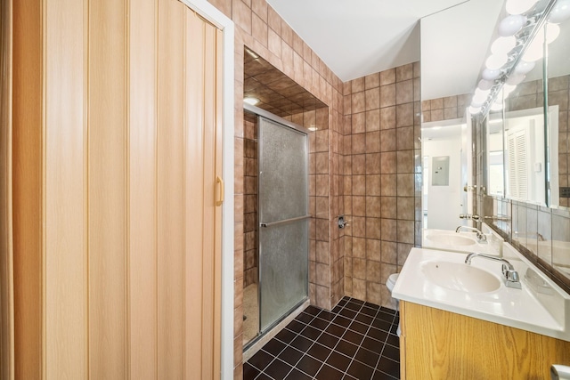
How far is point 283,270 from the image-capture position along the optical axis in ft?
6.61

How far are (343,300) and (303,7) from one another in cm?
261

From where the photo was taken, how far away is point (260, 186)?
178 centimetres

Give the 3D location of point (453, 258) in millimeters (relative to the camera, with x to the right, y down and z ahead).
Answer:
(1030, 419, 1337)

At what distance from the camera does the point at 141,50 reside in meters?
0.83

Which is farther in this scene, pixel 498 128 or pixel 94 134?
pixel 498 128

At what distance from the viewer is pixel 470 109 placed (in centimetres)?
152

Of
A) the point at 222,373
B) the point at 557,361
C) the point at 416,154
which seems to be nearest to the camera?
the point at 557,361

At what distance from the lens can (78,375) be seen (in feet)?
2.26

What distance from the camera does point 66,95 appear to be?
663mm

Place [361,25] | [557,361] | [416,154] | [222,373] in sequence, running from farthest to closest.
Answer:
1. [416,154]
2. [361,25]
3. [222,373]
4. [557,361]

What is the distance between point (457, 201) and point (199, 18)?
1.96 m

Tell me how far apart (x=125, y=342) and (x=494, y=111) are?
2160mm

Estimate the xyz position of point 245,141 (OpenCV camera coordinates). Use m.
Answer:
(-0.51, -0.63, 2.82)

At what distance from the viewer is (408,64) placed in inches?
80.4

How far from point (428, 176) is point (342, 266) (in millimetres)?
1259

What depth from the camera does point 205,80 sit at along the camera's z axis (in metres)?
1.05

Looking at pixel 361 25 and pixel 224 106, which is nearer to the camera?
pixel 224 106

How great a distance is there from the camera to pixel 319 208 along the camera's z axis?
223 cm

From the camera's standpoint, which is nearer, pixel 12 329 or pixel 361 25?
pixel 12 329

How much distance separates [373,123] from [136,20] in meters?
2.03

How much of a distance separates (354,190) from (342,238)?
1.78 feet

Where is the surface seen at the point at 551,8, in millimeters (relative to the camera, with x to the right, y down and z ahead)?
(1029, -701, 845)
